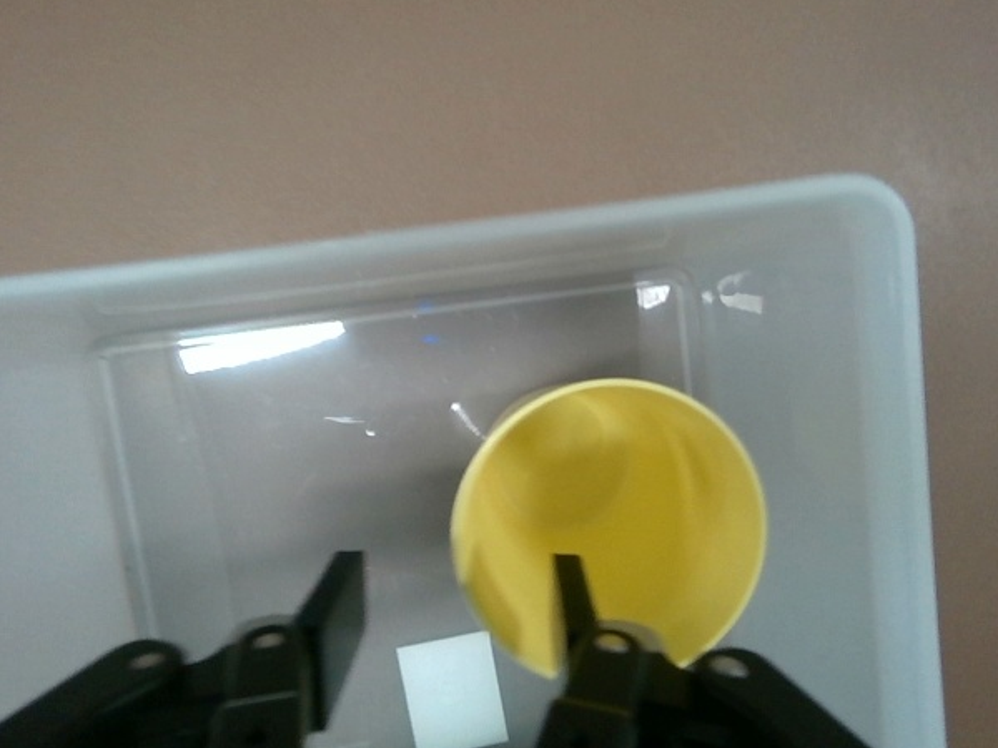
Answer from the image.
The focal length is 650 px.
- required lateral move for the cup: Right
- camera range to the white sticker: 24.4 cm
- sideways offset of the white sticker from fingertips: Left 0.7 cm
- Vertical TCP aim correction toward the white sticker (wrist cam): Down
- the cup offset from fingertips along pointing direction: 5.8 cm
